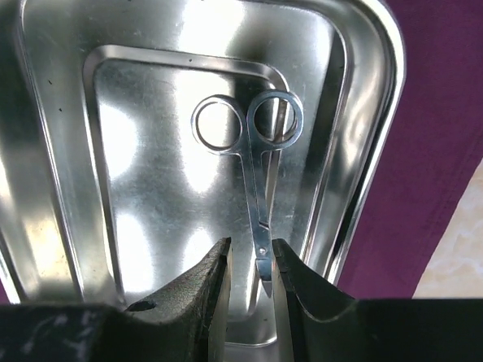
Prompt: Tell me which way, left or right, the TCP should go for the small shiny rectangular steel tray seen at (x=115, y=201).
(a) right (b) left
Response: (b) left

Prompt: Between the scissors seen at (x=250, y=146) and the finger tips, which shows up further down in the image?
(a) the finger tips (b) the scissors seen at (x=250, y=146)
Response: (a) the finger tips

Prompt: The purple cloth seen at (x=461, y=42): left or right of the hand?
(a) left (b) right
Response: (b) right

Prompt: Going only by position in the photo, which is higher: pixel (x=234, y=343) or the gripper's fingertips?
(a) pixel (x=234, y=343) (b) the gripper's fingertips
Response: (b) the gripper's fingertips

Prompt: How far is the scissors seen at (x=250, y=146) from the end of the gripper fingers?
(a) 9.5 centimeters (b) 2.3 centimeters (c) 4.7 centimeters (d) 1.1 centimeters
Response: (c) 4.7 centimeters

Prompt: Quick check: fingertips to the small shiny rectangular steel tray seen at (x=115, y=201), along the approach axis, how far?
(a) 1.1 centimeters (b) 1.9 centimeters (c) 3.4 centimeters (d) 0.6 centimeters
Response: (c) 3.4 centimeters

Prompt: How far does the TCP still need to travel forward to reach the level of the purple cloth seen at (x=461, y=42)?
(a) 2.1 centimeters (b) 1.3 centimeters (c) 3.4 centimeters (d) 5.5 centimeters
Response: (d) 5.5 centimeters

